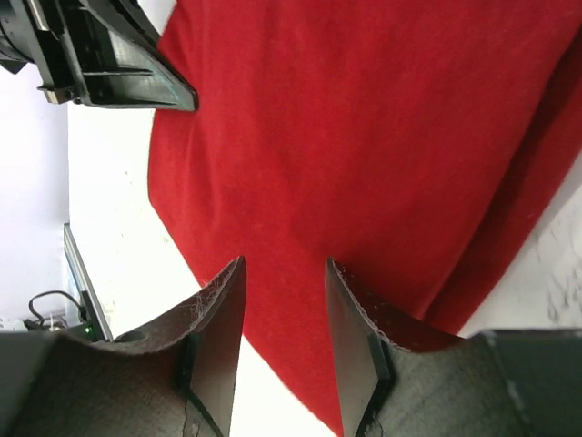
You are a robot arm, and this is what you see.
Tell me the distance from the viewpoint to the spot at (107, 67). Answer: approximately 0.251 meters
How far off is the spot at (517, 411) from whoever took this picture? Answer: approximately 0.030 meters
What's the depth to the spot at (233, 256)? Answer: approximately 0.213 meters
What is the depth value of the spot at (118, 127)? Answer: approximately 0.431 meters
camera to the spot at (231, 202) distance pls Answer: approximately 0.211 meters
